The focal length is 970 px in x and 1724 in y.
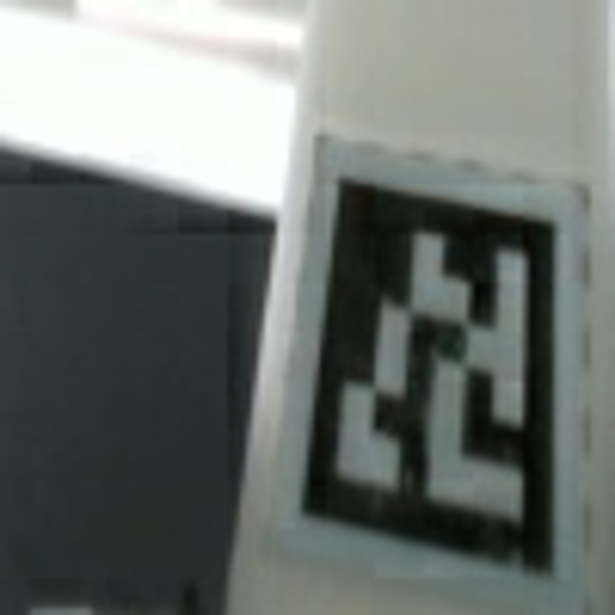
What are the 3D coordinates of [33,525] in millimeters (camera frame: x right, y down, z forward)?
(-82, 37, 299)

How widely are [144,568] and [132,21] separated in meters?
0.121

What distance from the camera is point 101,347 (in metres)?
0.277

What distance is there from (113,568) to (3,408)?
4.5cm

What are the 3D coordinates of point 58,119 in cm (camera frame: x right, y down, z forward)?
(-5.6, -2.4, 22.1)

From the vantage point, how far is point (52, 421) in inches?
11.26

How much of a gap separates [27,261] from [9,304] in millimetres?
10

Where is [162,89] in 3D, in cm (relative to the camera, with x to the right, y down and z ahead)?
(-3.3, -2.8, 21.9)

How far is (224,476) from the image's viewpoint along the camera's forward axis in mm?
292

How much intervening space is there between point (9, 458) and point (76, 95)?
0.309ft

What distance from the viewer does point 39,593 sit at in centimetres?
30.9

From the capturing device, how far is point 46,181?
258 millimetres

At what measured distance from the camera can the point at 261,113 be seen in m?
0.221

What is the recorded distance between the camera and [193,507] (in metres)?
0.296

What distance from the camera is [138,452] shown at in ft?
0.950

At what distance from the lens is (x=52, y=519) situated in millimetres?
298

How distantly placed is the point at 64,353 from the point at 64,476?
0.085 ft

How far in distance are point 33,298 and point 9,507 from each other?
45 mm
